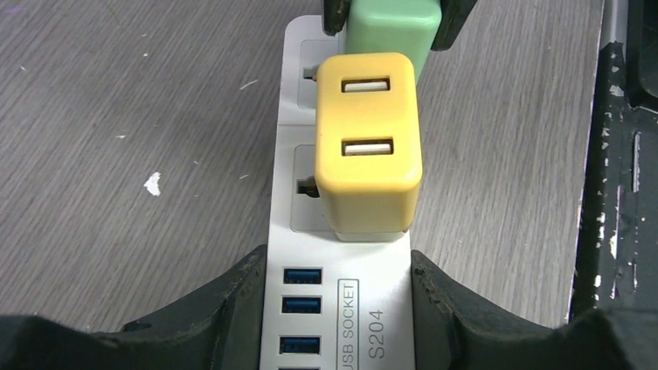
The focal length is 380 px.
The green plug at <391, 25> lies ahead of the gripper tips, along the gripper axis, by 2.0 centimeters.
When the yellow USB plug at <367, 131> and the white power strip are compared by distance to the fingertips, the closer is the white power strip.
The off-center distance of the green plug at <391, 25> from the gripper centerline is 1.5 centimeters right.
